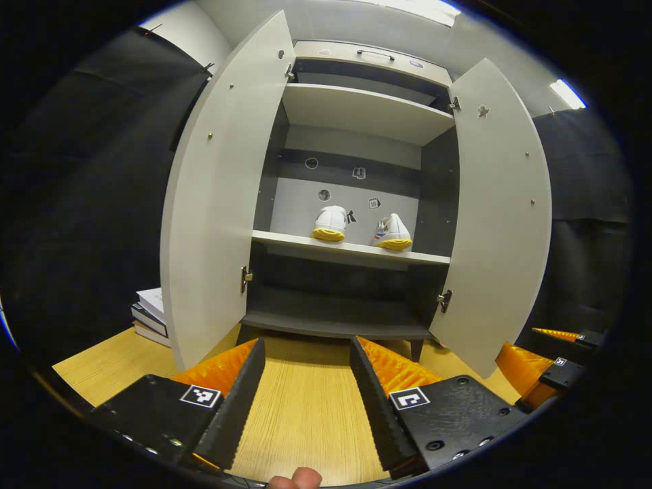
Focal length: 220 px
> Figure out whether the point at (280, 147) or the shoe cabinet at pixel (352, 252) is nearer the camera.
the shoe cabinet at pixel (352, 252)
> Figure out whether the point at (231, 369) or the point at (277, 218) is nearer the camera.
the point at (231, 369)
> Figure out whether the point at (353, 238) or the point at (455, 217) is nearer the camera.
the point at (455, 217)
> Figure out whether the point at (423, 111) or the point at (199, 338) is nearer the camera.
the point at (199, 338)
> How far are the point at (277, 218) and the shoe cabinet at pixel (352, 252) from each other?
33.6 cm
